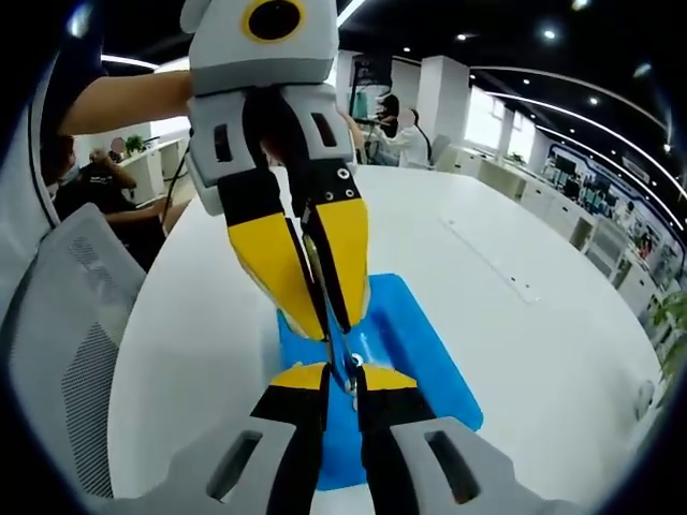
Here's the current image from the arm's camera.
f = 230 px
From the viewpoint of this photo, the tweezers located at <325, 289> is 8.6 centimetres away.
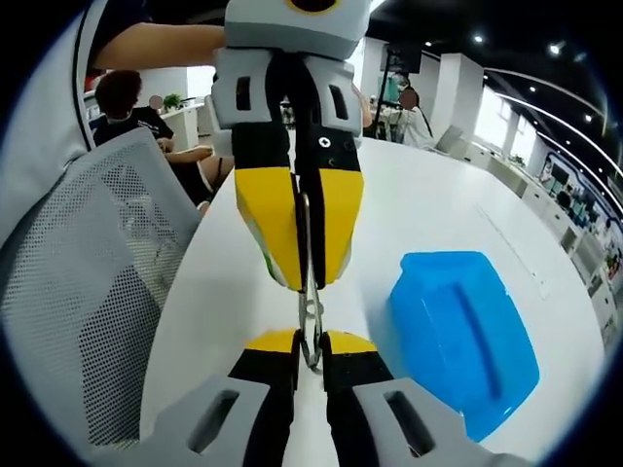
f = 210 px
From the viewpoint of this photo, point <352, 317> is 17.2 centimetres away.
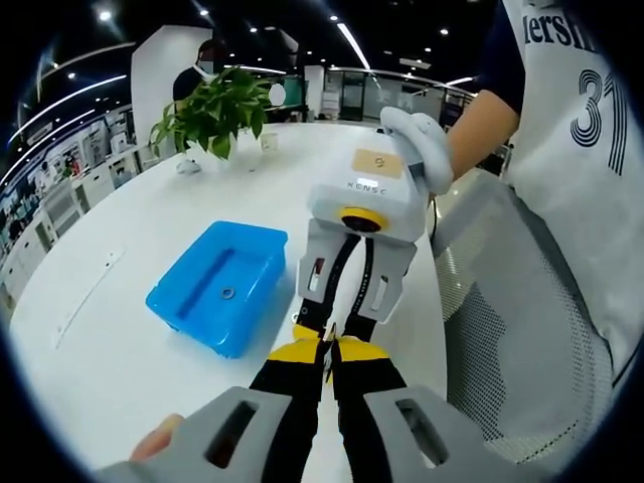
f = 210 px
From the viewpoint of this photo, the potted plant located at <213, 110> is 40.2 centimetres away.
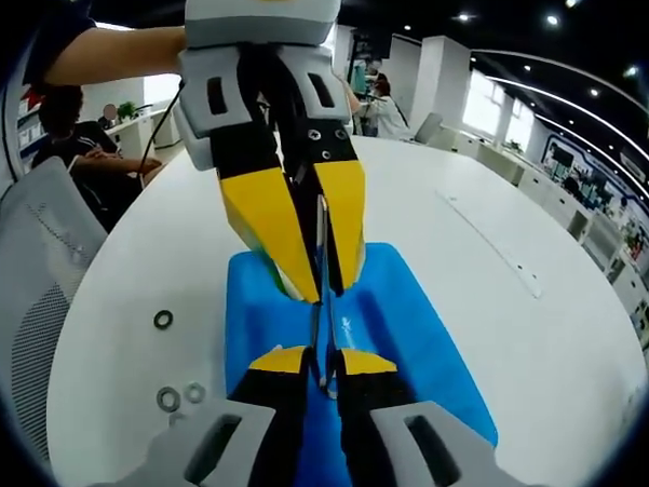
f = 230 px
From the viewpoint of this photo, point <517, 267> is 25.7 centimetres away.
